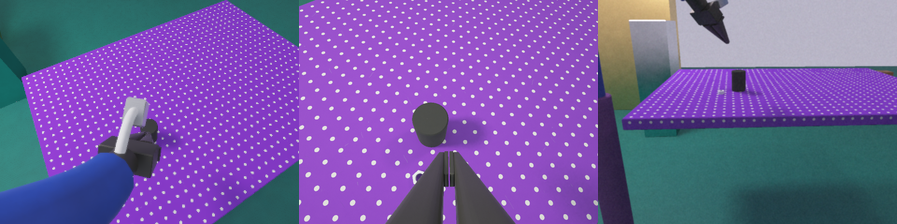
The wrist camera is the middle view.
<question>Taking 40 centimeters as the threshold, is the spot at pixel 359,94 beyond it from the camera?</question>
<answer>no</answer>
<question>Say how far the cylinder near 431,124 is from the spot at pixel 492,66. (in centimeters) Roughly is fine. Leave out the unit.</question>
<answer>21</answer>
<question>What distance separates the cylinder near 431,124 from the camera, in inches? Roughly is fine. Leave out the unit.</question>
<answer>8</answer>
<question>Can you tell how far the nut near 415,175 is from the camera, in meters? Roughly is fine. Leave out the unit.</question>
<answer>0.23</answer>
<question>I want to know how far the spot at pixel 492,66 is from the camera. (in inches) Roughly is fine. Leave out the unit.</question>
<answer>14</answer>
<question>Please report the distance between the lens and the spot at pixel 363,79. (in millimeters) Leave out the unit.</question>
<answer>308</answer>
